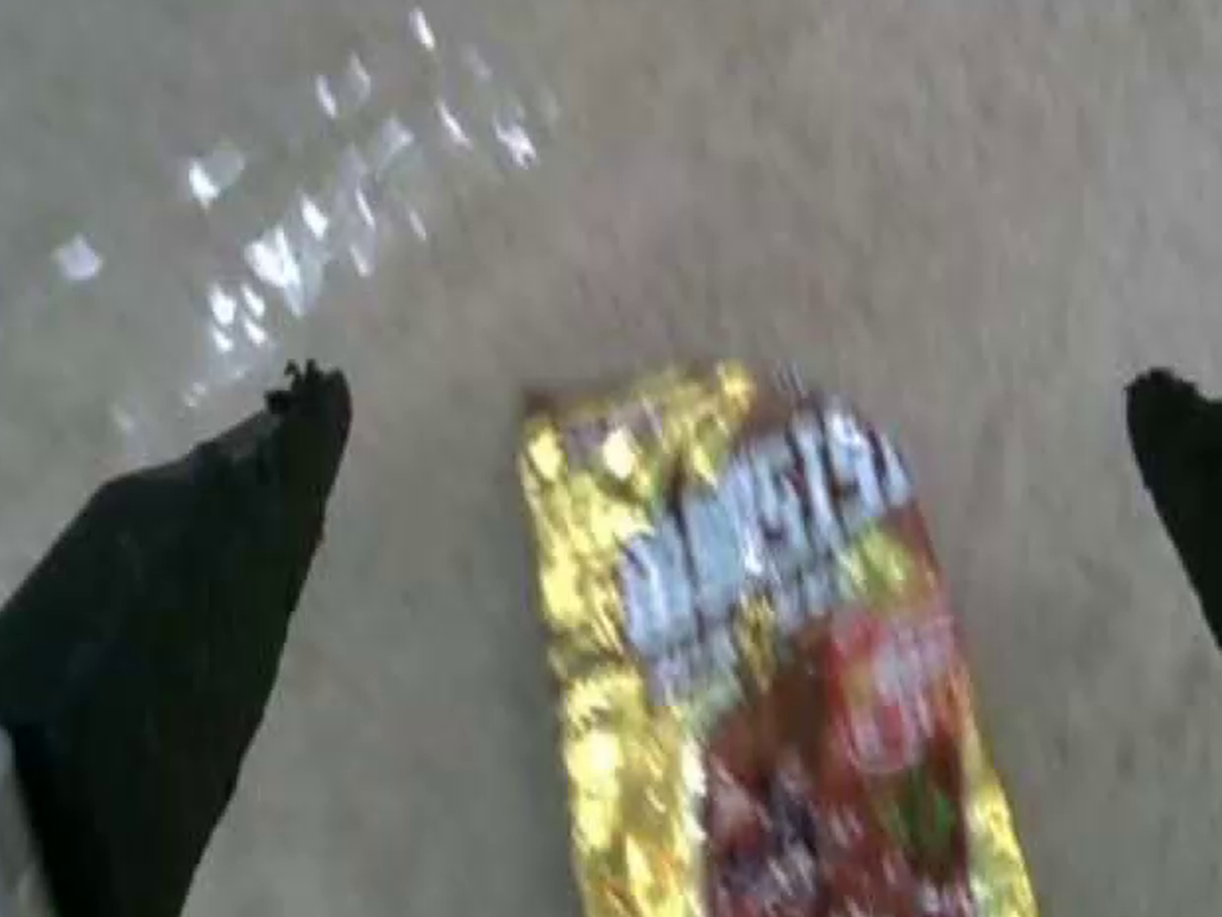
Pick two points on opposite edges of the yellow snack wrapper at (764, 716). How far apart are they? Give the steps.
Actual size ≈ 6.6 cm
Edges: (563, 756), (967, 677)
Size in the image = √((967 - 563)² + (756 - 677)²) = 412 px
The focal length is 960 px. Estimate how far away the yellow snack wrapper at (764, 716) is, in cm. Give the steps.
Distance from the camera = focal length · actual size / size in the image = 960 · 6.6 / 412 = 15.4 cm
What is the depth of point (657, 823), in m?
0.151
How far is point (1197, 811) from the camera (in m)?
0.156
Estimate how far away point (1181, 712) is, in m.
0.161
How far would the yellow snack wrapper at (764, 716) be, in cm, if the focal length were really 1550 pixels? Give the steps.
Distance from the camera = focal length · actual size / size in the image = 1550 · 6.6 / 412 = 24.8 cm
